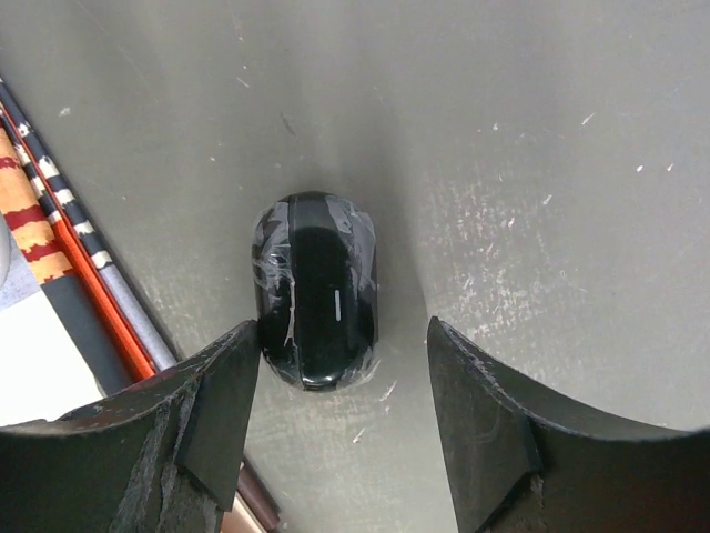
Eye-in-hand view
### The surface at (280, 245) is how far from the surface at (67, 36)? (in meters)
Approximately 0.098 m.

### The surface at (193, 350) is how far from the surface at (546, 450)? (in meters)
Approximately 0.134 m.

### The surface at (498, 63) is how far from the surface at (535, 171)? (in meters)
Approximately 0.037 m.

### How far is the surface at (498, 63) from me, looking through this camera? (in meters)
Looks like 0.140 m.

